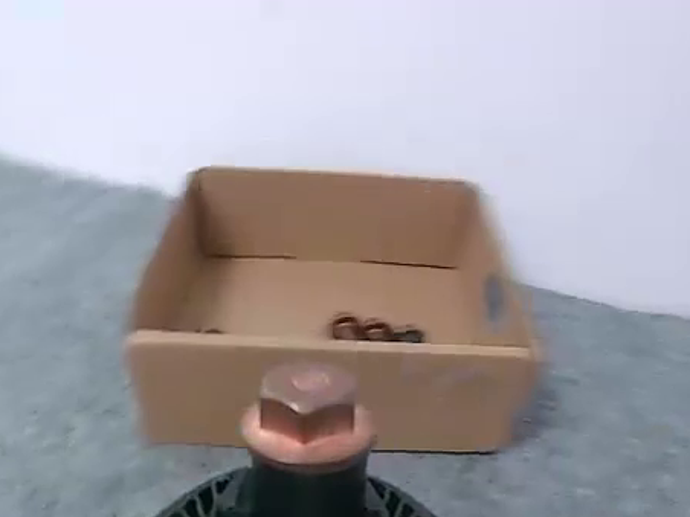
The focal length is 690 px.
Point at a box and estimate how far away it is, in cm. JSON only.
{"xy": [266, 253], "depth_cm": 48.8}
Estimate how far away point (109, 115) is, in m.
0.526
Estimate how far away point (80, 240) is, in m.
0.491
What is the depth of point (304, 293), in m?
0.460
